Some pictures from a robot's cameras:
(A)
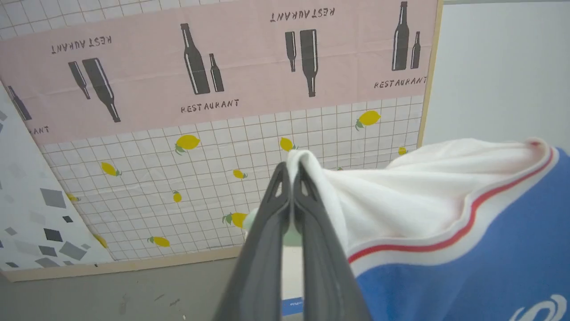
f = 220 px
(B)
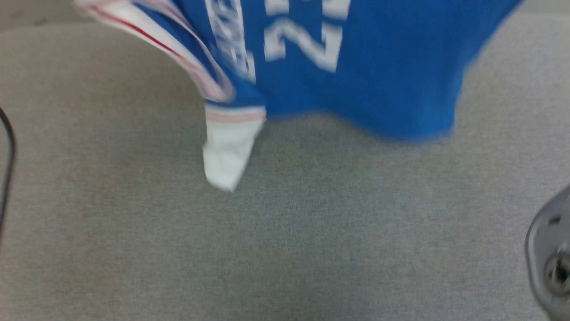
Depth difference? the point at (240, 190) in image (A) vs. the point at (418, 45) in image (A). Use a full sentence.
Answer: Relative to the camera, the point at (240, 190) in image (A) is deeper than the point at (418, 45) in image (A) by 0.157 m.
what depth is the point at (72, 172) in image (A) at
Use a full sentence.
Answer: The camera sees the point at (72, 172) in image (A) at a depth of 0.697 m.
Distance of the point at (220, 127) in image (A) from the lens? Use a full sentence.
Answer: In camera coordinates, the point at (220, 127) in image (A) has a depth of 0.681 m.
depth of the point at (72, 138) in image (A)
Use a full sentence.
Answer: Relative to the camera, the point at (72, 138) in image (A) sits at a depth of 0.648 m.
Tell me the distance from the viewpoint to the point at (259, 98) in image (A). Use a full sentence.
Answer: Along the camera's viewing axis, the point at (259, 98) in image (A) is 0.656 m out.
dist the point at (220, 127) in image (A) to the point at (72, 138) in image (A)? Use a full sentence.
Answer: The estimated distance from the point at (72, 138) in image (A) to the point at (220, 127) in image (A) is 0.463 m.
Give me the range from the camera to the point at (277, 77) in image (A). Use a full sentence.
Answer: Looking through the camera, the point at (277, 77) in image (A) is about 0.636 m away.
